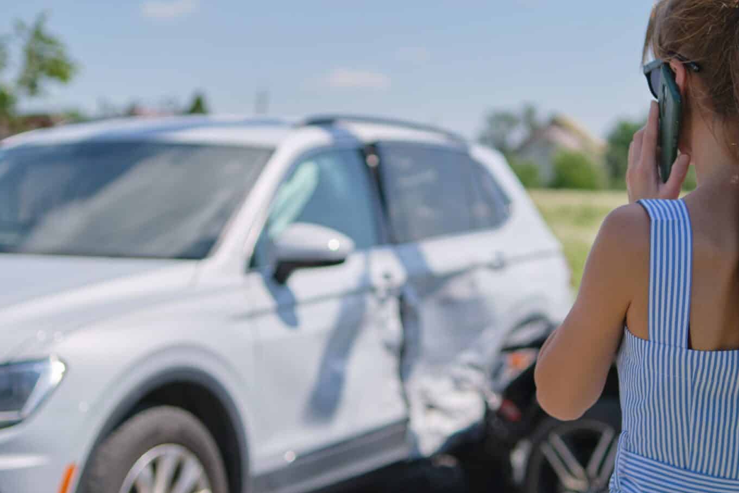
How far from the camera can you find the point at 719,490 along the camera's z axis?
152 centimetres

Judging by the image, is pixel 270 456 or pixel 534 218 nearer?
pixel 270 456

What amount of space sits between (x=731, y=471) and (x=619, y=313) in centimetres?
29

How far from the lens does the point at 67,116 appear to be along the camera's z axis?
2075 centimetres

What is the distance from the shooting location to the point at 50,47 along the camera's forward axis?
63.4 feet

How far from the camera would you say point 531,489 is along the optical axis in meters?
4.32

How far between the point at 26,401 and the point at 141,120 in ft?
7.57

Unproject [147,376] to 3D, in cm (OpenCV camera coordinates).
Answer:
(-72, 42, 336)

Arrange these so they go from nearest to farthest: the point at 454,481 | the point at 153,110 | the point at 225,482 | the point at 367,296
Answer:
the point at 225,482
the point at 367,296
the point at 454,481
the point at 153,110

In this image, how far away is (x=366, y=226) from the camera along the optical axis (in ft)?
15.6

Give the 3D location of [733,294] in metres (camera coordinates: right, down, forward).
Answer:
(0.53, 0.07, 1.46)

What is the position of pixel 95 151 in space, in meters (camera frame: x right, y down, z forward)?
(-1.22, -0.42, 4.62)

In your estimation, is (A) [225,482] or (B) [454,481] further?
(B) [454,481]

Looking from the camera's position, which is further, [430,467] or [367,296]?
[430,467]

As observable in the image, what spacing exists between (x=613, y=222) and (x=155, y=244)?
9.07 feet

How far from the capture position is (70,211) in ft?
14.1

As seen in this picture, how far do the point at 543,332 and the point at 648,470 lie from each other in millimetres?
3602

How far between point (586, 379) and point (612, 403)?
8.67ft

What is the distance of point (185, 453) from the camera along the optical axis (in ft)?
11.6

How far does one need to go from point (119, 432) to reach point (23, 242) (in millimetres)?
1198

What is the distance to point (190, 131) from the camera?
4.66 m

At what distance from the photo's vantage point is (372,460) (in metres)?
4.42

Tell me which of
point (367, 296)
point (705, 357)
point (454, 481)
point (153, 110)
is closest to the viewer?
point (705, 357)
